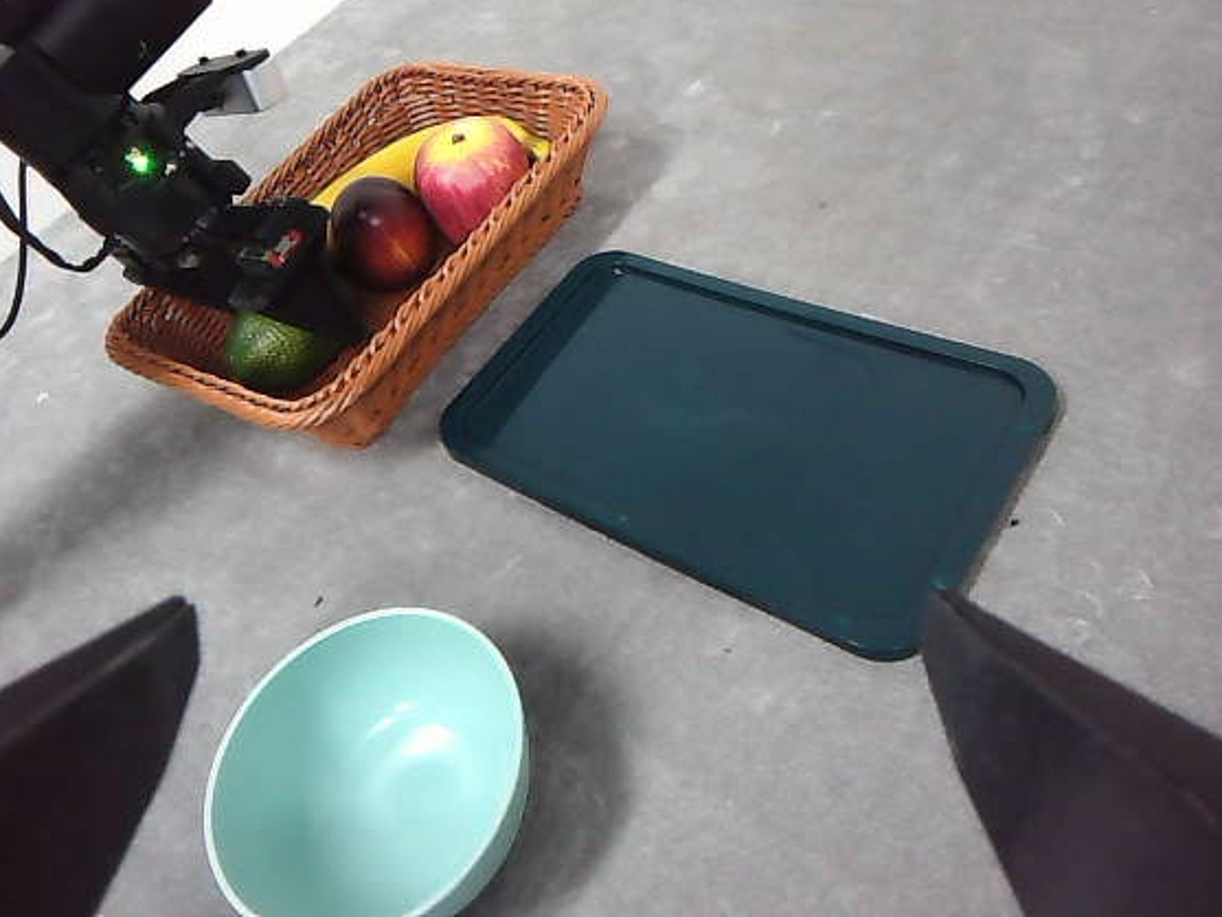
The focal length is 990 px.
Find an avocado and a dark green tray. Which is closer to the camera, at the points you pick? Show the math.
Avocado: at (279, 349), depth ≈ 54.3 cm
Dark green tray: at (751, 435), depth ≈ 47.0 cm
Compare the depths: 47.0 < 54.3
Closer: dark green tray
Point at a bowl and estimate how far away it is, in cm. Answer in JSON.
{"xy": [367, 775], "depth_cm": 40.1}
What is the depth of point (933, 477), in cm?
42.9
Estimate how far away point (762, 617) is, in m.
0.411
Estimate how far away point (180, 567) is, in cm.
51.4
